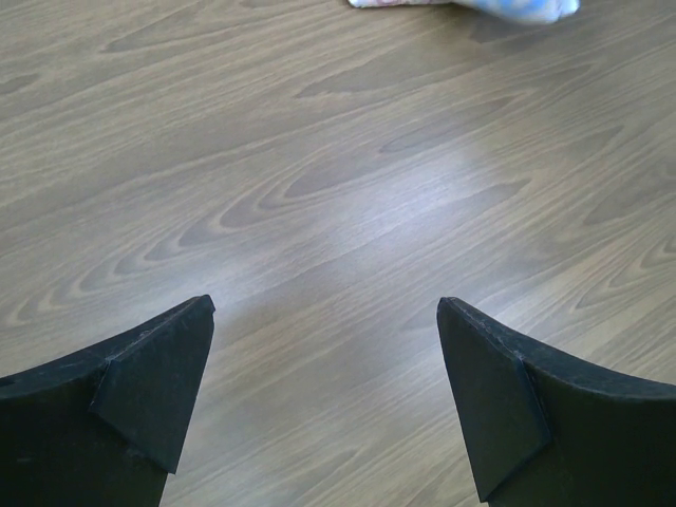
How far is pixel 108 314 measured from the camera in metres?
0.31

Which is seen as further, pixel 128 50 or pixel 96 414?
pixel 128 50

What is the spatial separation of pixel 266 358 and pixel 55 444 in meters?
0.26

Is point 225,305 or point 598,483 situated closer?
point 598,483

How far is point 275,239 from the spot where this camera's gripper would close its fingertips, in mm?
198

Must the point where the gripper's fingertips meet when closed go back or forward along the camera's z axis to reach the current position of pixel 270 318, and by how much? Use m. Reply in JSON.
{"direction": "forward", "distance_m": 0.181}

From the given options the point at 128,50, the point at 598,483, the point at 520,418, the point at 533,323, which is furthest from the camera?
the point at 533,323

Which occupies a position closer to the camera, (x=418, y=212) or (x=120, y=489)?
(x=120, y=489)

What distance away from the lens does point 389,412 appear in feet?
1.12

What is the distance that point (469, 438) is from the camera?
11.9 cm

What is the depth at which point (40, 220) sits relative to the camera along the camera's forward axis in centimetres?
30.3

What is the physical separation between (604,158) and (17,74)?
0.53 m

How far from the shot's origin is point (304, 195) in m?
0.35

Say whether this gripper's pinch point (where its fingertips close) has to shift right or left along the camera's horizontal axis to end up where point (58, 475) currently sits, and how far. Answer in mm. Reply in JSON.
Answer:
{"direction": "left", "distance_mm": 43}

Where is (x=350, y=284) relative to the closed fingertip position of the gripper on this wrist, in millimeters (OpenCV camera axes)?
(13, 5, 198)

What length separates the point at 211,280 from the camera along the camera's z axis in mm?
324

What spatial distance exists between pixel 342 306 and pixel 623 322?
11.15 inches

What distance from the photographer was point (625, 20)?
44.9 centimetres

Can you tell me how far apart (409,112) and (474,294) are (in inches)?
6.93

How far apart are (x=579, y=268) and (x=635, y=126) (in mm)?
175

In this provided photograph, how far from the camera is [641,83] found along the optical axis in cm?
44.3

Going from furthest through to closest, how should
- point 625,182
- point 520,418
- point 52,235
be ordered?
point 625,182, point 52,235, point 520,418

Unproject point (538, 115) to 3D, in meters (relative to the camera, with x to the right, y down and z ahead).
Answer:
(0.197, -0.143, 0.409)

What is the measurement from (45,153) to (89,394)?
30.9 cm

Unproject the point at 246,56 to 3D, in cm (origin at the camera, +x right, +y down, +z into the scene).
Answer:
(-8.1, -17.4, 35.2)

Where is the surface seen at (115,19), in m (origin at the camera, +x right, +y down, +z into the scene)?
(-0.183, -0.195, 0.333)

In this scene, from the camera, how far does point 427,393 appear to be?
351 millimetres
